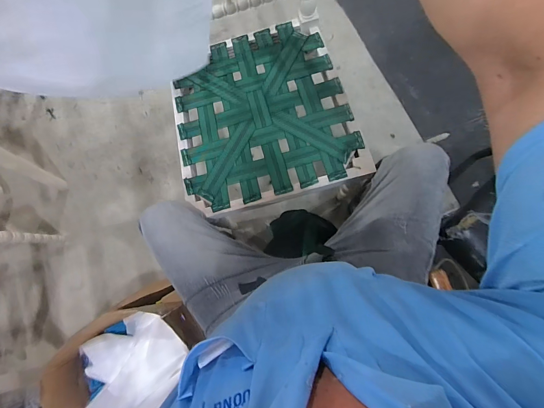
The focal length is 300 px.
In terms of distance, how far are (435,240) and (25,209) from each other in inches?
58.99

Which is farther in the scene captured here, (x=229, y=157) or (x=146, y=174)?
(x=146, y=174)

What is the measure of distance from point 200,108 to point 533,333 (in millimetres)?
776

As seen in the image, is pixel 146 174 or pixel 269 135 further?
pixel 146 174

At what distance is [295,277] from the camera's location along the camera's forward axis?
42.4cm

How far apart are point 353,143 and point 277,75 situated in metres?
0.27

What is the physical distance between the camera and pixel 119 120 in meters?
1.29

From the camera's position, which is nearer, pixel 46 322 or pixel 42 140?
pixel 46 322

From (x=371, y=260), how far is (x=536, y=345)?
0.37 meters

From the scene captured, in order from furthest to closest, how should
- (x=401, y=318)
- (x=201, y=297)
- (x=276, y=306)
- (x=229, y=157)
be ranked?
(x=229, y=157) → (x=201, y=297) → (x=276, y=306) → (x=401, y=318)

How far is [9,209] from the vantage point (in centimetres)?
123.3

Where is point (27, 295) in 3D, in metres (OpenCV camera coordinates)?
(-0.971, 0.365, 1.192)

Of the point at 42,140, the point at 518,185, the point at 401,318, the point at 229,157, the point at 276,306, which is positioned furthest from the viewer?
the point at 42,140

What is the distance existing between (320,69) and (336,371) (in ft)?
2.39

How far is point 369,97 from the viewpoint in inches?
47.70

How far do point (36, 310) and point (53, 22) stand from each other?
1237mm

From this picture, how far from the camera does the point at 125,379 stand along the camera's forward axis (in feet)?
2.84

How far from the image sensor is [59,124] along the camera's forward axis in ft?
4.25

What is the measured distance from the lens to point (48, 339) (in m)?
1.14

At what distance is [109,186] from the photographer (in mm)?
1238

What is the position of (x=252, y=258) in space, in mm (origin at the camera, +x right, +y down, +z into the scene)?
(-41, 116, 637)

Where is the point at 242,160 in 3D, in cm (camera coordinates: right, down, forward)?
(-7.4, -11.0, 75.2)

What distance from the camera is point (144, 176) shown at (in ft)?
4.02
